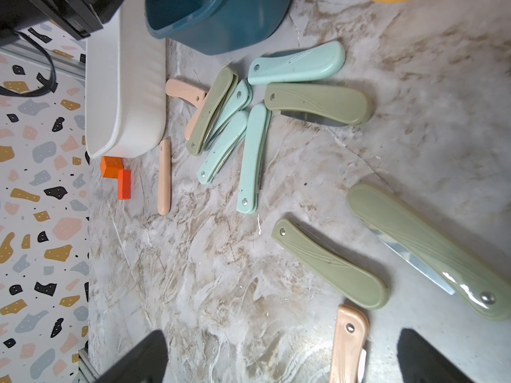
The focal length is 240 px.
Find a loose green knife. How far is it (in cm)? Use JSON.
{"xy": [330, 269], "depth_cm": 16.7}
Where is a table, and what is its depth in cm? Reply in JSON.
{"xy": [206, 289], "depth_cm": 27.8}
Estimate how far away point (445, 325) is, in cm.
13.3
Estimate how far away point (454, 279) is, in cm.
12.4
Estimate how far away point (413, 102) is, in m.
0.146
